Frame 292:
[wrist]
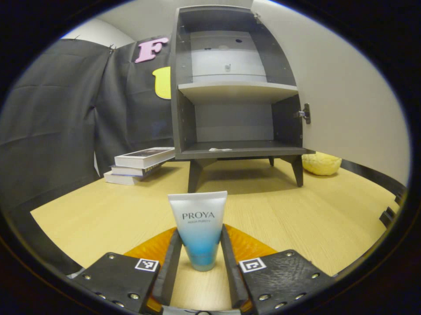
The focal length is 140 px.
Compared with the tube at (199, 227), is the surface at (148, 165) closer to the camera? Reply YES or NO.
NO
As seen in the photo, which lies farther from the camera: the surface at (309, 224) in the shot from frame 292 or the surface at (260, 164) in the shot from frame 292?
The surface at (260, 164) in the shot from frame 292
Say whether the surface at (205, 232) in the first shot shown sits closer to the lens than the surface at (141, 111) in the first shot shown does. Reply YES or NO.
YES
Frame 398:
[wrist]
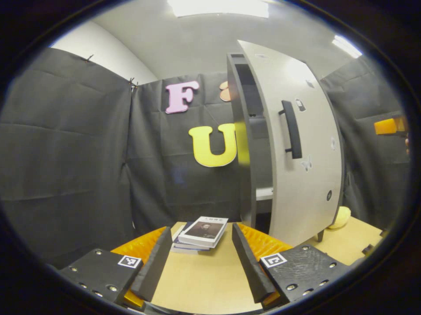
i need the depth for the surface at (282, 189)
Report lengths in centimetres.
25.1cm
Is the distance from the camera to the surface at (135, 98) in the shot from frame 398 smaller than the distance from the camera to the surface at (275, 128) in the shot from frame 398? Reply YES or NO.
NO
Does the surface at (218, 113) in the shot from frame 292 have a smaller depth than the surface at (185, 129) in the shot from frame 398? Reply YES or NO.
YES
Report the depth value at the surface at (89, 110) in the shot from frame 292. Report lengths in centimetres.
68.7cm
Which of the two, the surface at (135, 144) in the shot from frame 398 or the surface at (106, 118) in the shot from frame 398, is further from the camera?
The surface at (135, 144) in the shot from frame 398
